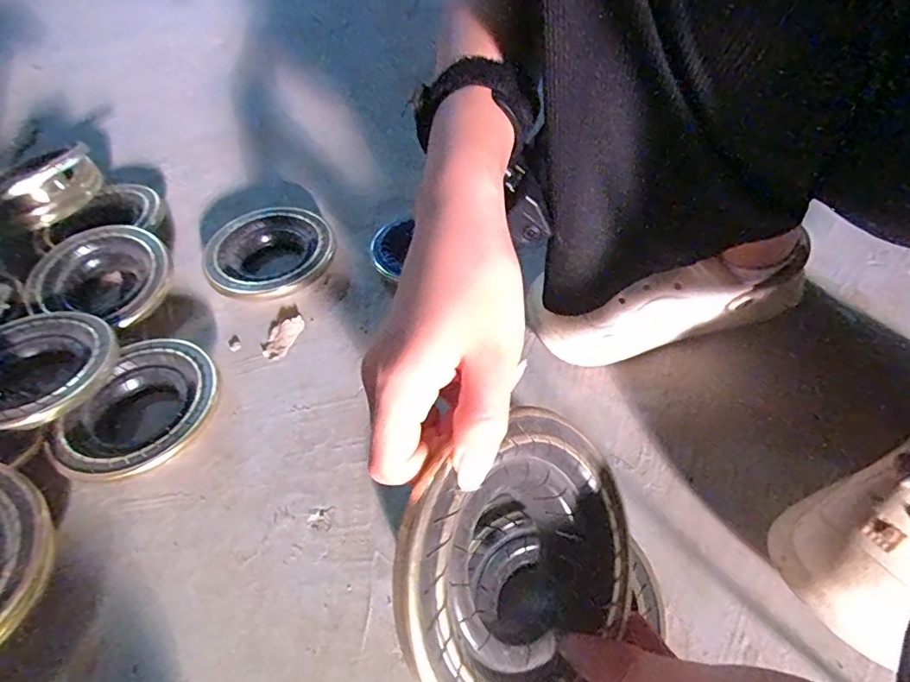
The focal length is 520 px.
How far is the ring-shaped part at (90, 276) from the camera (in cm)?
49.2
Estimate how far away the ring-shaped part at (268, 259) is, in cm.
51.6
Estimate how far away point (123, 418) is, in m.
0.392
